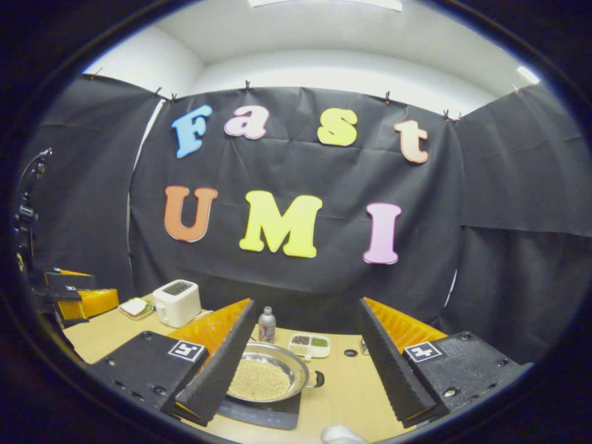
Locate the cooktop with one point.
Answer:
(263, 413)

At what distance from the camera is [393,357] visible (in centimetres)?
6.1

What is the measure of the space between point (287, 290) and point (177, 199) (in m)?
0.729

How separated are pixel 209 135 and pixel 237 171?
1.096 ft

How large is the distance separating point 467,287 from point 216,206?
4.008ft

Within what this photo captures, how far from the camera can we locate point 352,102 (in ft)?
2.907

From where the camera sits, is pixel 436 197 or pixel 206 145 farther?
pixel 206 145

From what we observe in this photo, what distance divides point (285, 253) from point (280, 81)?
120.3 centimetres

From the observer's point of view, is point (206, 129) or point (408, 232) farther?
point (206, 129)

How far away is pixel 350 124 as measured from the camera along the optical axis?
34.32 inches

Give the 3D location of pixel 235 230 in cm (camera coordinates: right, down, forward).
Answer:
(-26.5, 4.4, 84.8)

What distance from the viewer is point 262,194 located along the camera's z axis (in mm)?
854

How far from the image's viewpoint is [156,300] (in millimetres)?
547

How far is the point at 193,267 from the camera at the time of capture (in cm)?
84.4

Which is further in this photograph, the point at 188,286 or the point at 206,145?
the point at 206,145

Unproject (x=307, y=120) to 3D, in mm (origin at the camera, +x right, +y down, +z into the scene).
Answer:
(52, -582, 886)

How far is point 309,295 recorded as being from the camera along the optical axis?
2.633 feet

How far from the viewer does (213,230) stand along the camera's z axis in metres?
0.854
